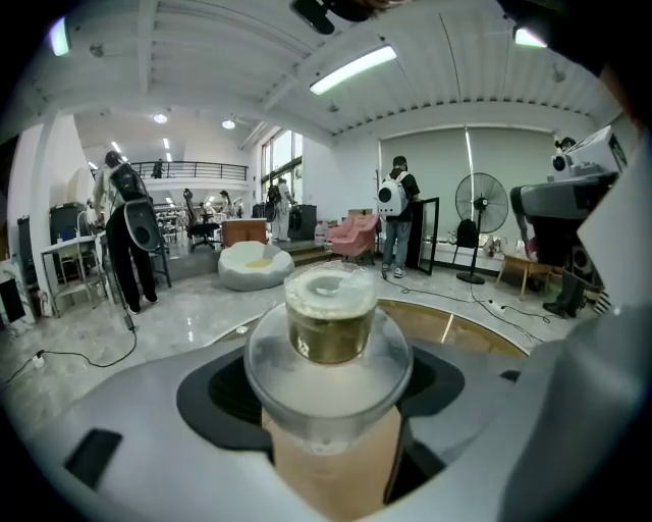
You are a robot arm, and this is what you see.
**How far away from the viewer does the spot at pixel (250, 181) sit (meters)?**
6.300 meters

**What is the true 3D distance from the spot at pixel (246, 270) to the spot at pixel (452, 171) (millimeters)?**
3750 millimeters

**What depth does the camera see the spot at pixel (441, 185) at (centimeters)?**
237.4 centimeters

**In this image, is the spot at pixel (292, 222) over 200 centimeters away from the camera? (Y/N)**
Y

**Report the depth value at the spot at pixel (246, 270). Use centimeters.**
156.7 centimeters

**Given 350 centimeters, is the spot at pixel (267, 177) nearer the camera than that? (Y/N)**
N

